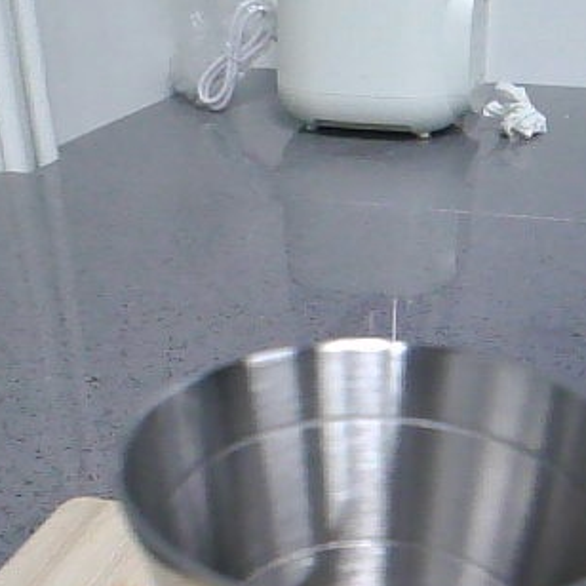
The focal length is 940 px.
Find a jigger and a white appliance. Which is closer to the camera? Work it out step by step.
Jigger: at (360, 514), depth ≈ 10.6 cm
White appliance: at (364, 61), depth ≈ 90.9 cm
Comparison: 10.6 < 90.9
Closer: jigger
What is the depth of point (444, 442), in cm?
10.6
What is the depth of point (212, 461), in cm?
9.5
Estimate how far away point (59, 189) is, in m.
0.78
